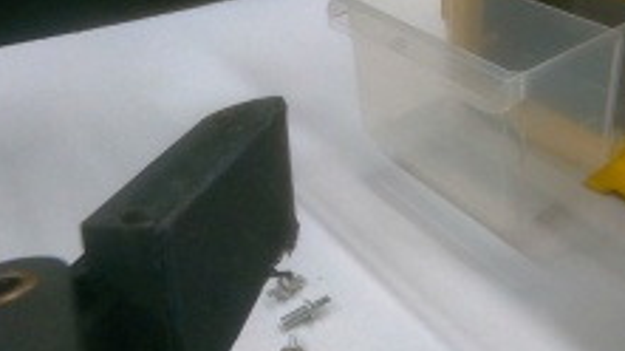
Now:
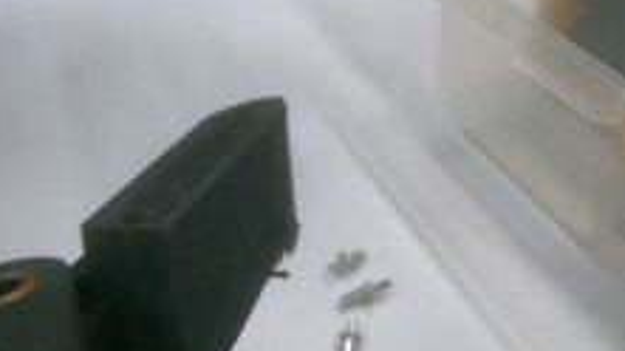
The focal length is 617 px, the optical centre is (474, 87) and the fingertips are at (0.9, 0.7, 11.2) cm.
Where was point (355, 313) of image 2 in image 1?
[297, 330]
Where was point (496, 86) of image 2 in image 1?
[422, 114]
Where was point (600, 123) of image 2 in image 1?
[494, 114]
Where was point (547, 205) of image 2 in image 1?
[473, 211]
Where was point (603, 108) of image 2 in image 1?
[493, 100]
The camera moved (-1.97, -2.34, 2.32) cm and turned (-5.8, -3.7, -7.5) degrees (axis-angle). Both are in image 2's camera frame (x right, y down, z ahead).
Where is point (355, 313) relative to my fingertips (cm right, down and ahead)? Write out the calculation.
In image 1: (297, 330)
Lens distortion: small
Corrected for the turn = (297, 330) rotated by (5.8, 3.7, 7.5) degrees = (320, 236)
Shift in y = 236 − 313 = -77 px
Pixels from centre = 236 − 87 = 149 px
Depth = (focal length × move down − pixels from centre × move ahead) ÷ shift = (617 × (-2.34) − 149 × 2.32) ÷ (-77) = (-1443.78 − 345.68) ÷ (-77) = -1789.46 ÷ (-77) = 23.2 cm
Right of the camera = (x − centre x) × depth ÷ focal length = (355 − 474) × 23.2 ÷ 617 = -4.5 cm
Down from the camera = (y − centre y) × depth ÷ focal length = (313 − 87) × 23.2 ÷ 617 = 8.5 cm
From the fingertips = (right, down, depth) − fingertips = (-4.5, 8.5, 23.2) − (0.9, 0.7, 11.2) = (-5.4, 7.8, 12.0) cm
Would closing now pinch that exact spot? no
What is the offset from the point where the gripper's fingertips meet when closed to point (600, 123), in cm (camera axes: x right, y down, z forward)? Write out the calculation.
In image 1: (494, 114)
Lens distortion: small
Corrected for the turn = (494, 114) rotated by (5.8, 3.7, 7.5) degrees = (534, 57)
Shift in x = 534 − 600 = -66 px
Pixels from centre = 534 − 474 = 60 px
Depth = (focal length × move right − pixels from centre × move ahead) ÷ shift = (617 × (-1.97) − 60 × 2.32) ÷ (-66) = (-1215.49 − 139.2) ÷ (-66) = -1354.69 ÷ (-66) = 20.5 cm
Right of the camera = (x − centre x) × depth ÷ focal length = (600 − 474) × 20.5 ÷ 617 = 4.2 cm
Down from the camera = (y − centre y) × depth ÷ focal length = (123 − 87) × 20.5 ÷ 617 = 1.2 cm
From the fingertips = (right, down, depth) − fingertips = (4.2, 1.2, 20.5) − (0.9, 0.7, 11.2) = (3.3, 0.5, 9.3) cm
Would closing now pinch that exact spot? no
